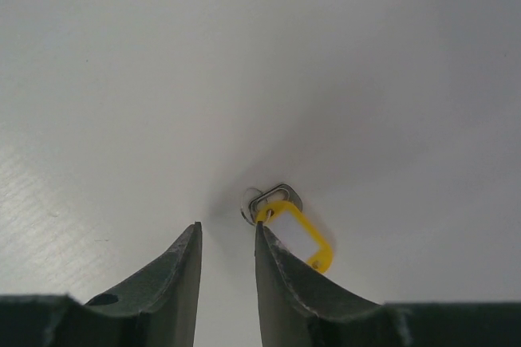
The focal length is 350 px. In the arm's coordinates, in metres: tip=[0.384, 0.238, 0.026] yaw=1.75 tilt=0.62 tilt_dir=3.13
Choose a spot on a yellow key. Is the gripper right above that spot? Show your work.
Yellow key: at (294, 233)
Where the gripper would land: (222, 217)
Error right in the picture ≈ 0.036 m
Error up in the picture ≈ -0.010 m
Picture right, in the arm's axes = (cos(yaw), sin(yaw)) = (cos(1.75), sin(1.75)) = (-0.178, 0.984)
Picture up, in the arm's axes = (-sin(yaw), cos(yaw)) = (-0.984, -0.178)
Move = error right × picture right + error up × picture up = 0.036 × (-0.178, 0.984) + (-0.010) × (-0.984, -0.178) = (0.003, 0.037) m
Target = tip + move = (0.384, 0.238) + (0.003, 0.037) = (0.387, 0.275) m
Length of the move = √(0.003² + 0.037²) = 0.037 m
Lined up (within 0.02 m)? 0.037 ≥ 0.02, so no
